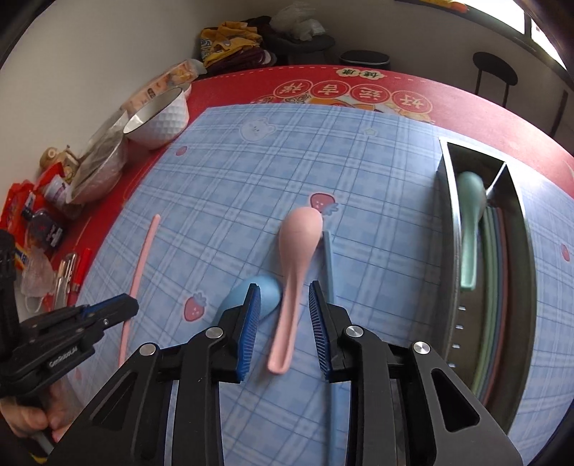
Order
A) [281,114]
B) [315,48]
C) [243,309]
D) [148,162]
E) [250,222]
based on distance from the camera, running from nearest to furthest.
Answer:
1. [243,309]
2. [250,222]
3. [281,114]
4. [148,162]
5. [315,48]

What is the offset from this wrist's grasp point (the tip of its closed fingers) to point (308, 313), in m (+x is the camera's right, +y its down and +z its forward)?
(0.019, 0.022, 0.037)

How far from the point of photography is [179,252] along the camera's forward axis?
22.6 centimetres

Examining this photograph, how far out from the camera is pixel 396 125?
0.242 meters

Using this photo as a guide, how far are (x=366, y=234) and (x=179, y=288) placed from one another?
186 millimetres

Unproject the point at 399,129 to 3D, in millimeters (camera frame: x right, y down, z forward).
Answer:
(153, -143, 237)

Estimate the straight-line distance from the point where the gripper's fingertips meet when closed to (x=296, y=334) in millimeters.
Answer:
49

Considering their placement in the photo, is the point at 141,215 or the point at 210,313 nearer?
the point at 210,313

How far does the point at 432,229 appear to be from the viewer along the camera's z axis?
0.555 ft

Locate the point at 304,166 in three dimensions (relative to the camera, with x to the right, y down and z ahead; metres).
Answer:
(0.024, -0.080, 0.239)

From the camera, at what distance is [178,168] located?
0.305 metres

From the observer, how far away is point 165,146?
0.361 m

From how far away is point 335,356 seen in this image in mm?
68

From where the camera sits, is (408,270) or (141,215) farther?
(141,215)

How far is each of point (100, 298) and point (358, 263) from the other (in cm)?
33.2

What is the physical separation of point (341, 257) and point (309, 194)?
7.5cm

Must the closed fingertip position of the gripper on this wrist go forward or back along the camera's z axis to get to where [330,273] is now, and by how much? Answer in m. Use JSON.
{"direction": "forward", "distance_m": 0.044}

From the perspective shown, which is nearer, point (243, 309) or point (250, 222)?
point (243, 309)

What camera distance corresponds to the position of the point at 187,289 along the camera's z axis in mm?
201

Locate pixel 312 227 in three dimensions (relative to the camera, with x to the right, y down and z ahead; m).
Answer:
(0.024, -0.009, 0.182)

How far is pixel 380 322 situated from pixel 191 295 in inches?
6.66

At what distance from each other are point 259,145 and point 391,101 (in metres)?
0.223

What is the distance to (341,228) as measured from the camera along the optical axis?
19.3 cm

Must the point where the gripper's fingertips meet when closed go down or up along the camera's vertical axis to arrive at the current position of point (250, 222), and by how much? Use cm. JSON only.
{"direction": "up", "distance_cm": 5.2}

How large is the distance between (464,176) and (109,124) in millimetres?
762

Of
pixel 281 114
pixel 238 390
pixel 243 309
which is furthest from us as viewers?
pixel 281 114

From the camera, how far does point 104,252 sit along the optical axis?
26.9 centimetres
